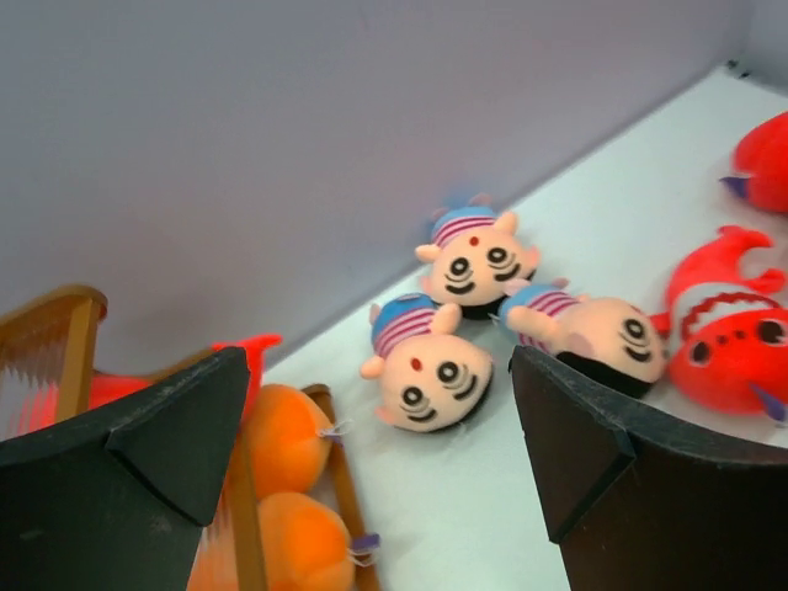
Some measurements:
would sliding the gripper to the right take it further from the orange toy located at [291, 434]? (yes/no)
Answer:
yes
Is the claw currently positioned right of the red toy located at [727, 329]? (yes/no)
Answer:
no
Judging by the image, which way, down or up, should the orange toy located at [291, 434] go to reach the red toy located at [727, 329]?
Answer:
up
